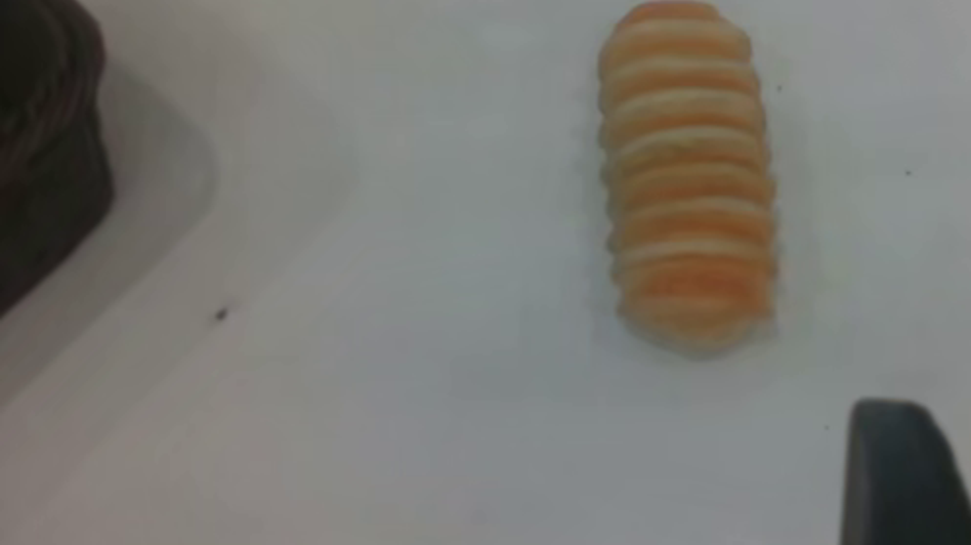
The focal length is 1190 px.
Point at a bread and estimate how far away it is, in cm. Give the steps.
Position in the image: (688, 180)
Edge pixels: (606, 182), (768, 168)
Size in pixels = √((768 - 606)² + (182 - 168)²) = 163 px
Actual size ≈ 6.0 cm
Depth = focal length × actual size / size in pixels = 1190 × 6.0 / 163 = 43.8 cm
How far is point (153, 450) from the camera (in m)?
0.44
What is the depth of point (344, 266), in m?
0.47
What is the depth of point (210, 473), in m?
0.44
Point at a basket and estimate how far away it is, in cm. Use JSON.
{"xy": [53, 165], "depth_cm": 45.7}
